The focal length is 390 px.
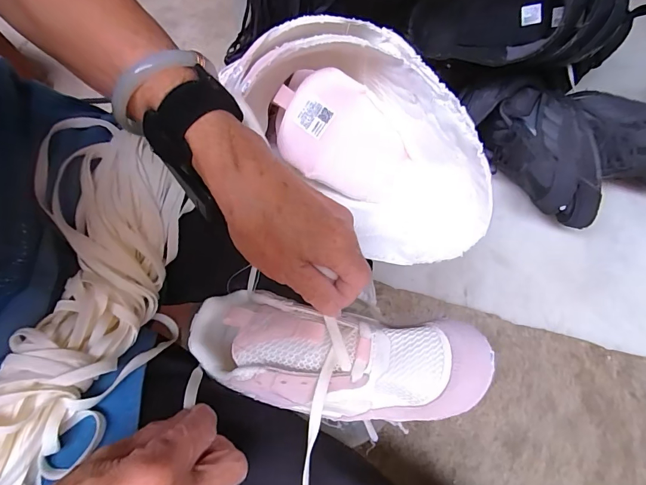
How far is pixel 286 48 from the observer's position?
0.863ft

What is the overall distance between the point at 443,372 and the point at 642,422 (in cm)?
53.9

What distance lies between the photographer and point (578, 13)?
512 millimetres

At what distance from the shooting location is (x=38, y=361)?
25.2 centimetres

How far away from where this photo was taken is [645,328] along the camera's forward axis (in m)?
0.616

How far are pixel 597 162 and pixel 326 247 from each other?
562 mm

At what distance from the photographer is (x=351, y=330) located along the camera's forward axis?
277mm

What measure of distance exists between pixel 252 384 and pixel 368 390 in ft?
0.268

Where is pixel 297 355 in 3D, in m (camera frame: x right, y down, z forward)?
(-0.018, 0.080, 0.272)

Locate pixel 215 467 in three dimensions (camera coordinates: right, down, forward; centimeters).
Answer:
(-6.0, 12.5, 21.5)

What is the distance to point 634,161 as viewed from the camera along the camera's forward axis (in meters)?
0.594

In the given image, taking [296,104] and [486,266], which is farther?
[486,266]

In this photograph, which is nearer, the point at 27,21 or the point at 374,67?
the point at 27,21

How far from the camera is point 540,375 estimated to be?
601 millimetres

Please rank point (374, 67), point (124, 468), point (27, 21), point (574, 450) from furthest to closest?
point (574, 450)
point (374, 67)
point (27, 21)
point (124, 468)

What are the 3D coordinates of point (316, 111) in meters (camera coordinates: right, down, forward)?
(-0.005, -0.101, 0.301)

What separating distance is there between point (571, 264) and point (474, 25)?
0.423m

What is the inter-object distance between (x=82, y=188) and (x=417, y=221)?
0.862 feet

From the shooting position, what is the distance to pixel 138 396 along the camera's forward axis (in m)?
0.274

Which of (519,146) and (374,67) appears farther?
(519,146)

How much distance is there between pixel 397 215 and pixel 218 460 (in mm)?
204

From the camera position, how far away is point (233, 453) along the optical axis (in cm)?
22.5

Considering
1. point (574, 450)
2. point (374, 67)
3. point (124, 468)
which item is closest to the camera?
point (124, 468)
